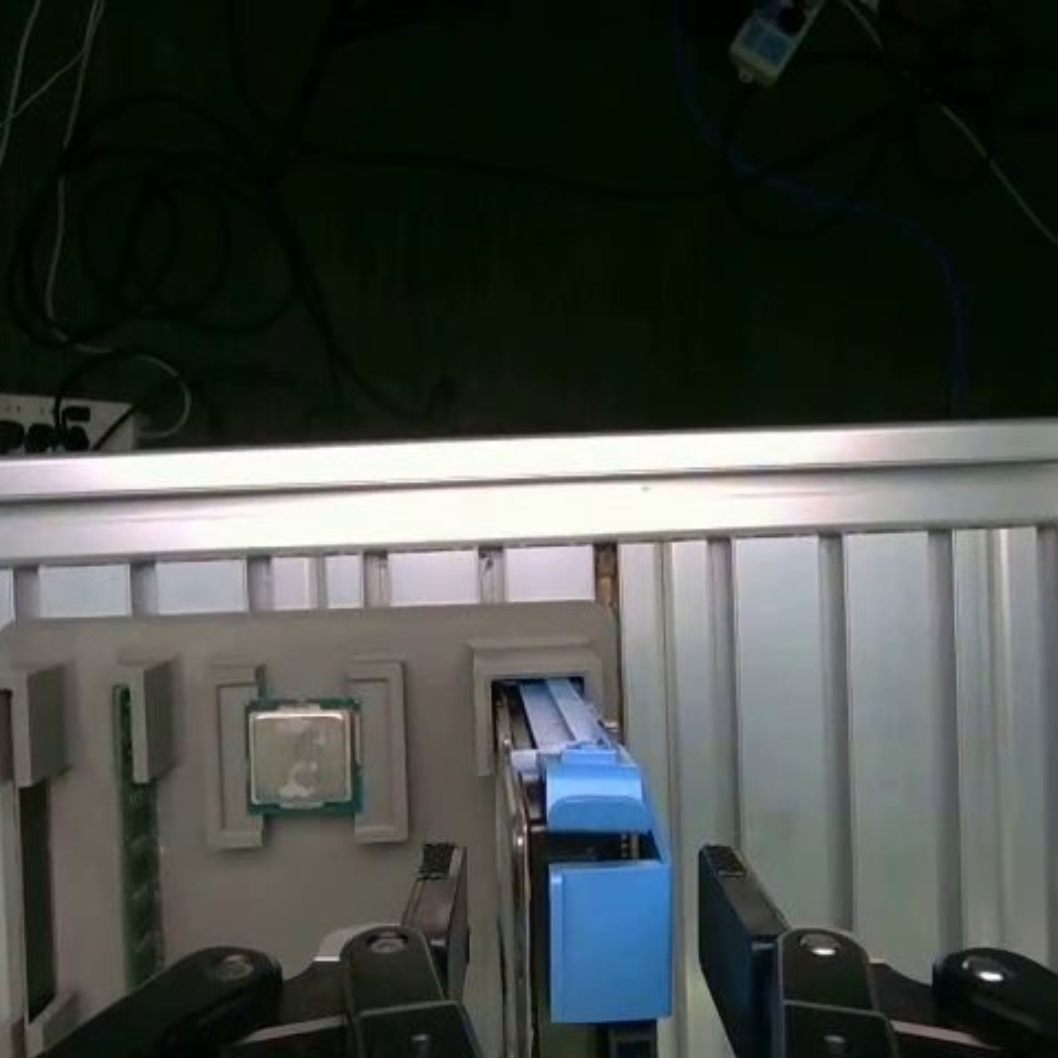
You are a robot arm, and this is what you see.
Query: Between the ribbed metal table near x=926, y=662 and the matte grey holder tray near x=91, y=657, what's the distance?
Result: I'd say 0.287 metres.
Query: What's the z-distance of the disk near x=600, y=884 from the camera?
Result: I'd say 0.144 metres.
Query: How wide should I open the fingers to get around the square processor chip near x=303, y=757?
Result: 0.035 metres, roughly.
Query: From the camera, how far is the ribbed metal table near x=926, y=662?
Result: Depth: 0.307 metres.
